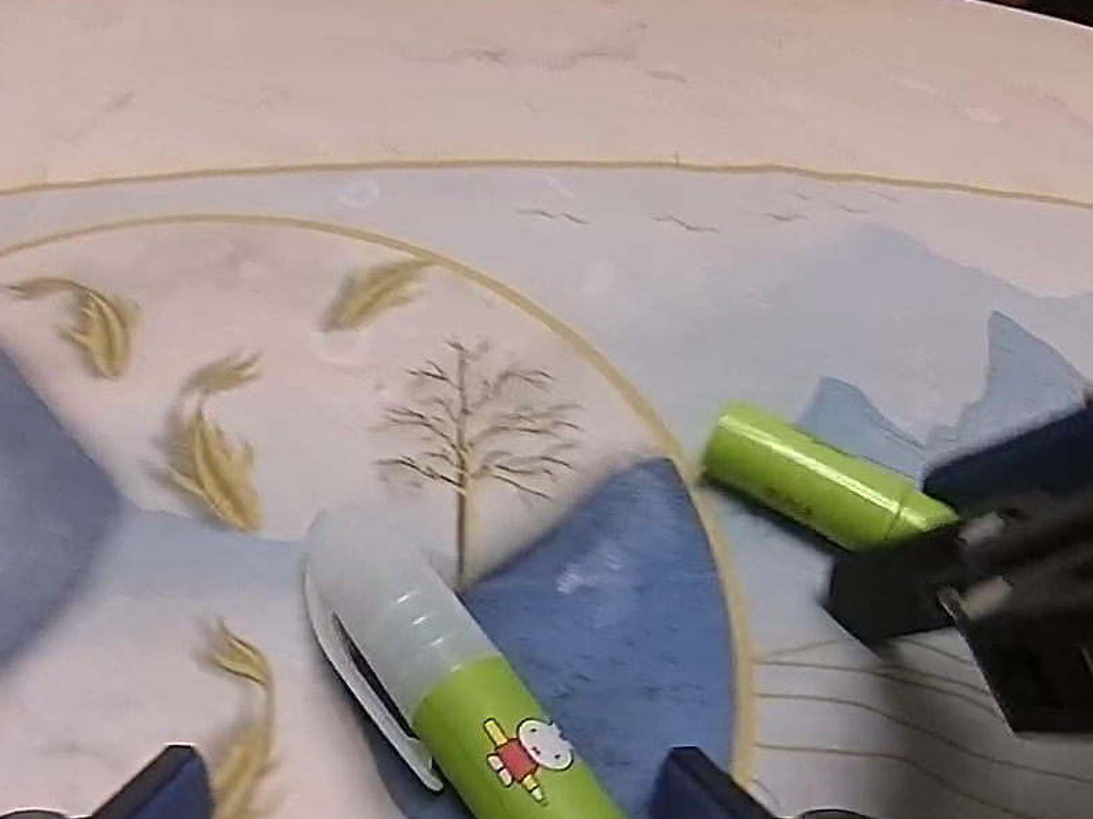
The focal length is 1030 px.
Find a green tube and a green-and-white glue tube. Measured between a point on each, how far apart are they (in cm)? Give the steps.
Green tube: pixel (774, 465), depth: about 19.6 cm
Green-and-white glue tube: pixel (424, 663), depth: about 16.4 cm
Offset across the image: about 7.7 cm
Depth offset = 19.6 - 16.4 = 3.2 cm
Distance = sqrt(offset across the image^2 + depth offset^2) = sqrt(7.7^2 + 3.2^2) = 8.3 cm
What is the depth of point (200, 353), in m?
0.234
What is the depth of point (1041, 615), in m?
0.099
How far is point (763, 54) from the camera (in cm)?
33.9
